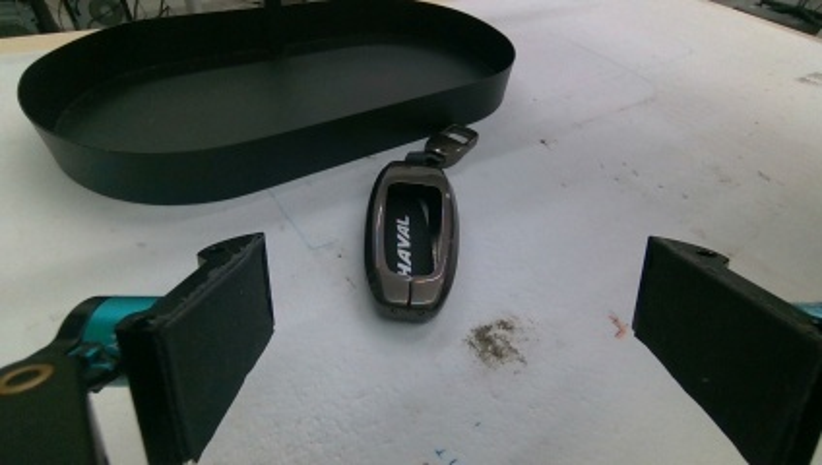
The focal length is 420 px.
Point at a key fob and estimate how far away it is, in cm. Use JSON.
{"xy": [411, 223], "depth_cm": 19.5}
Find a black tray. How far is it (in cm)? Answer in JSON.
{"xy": [189, 109], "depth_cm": 25.7}
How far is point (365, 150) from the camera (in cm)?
23.8
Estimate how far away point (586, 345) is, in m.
0.170
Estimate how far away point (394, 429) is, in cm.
14.0
